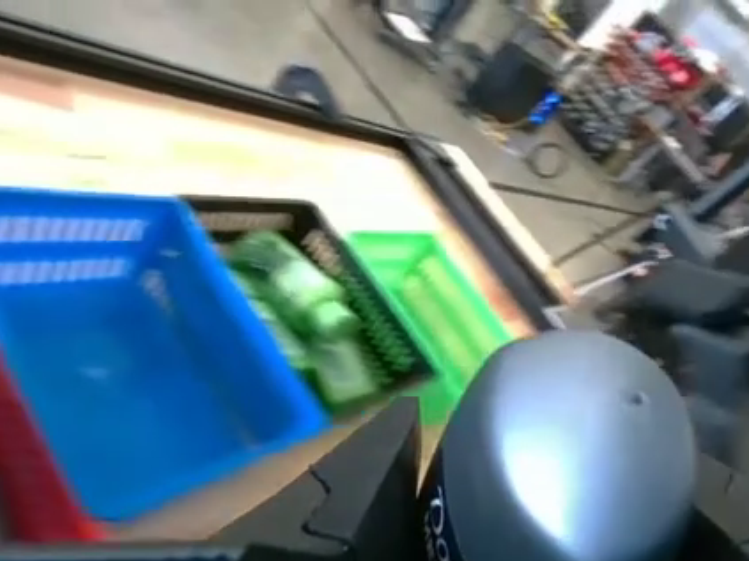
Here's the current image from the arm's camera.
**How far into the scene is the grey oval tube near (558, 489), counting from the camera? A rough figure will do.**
The grey oval tube near (558, 489) sits about 6 cm away.

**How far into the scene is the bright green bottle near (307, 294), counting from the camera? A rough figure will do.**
The bright green bottle near (307, 294) sits about 34 cm away.

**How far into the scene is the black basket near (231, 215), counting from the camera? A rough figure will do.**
The black basket near (231, 215) sits about 36 cm away.

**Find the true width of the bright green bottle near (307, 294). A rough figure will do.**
The bright green bottle near (307, 294): about 4 cm.

